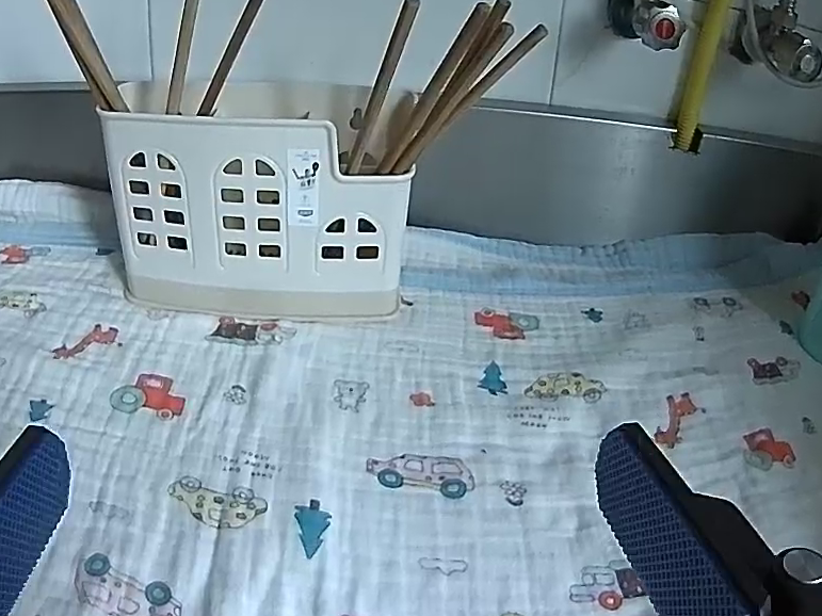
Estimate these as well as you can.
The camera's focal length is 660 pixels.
Suppose the picture is shown in a mirror. Does the cream plastic utensil holder at (225, 217) then appear on the left?
[A] yes [B] no
-> B
Which way does the cream plastic utensil holder at (225, 217) travel if it's shoved inward, toward the photo's middle, right or left?
[A] right [B] left
-> A
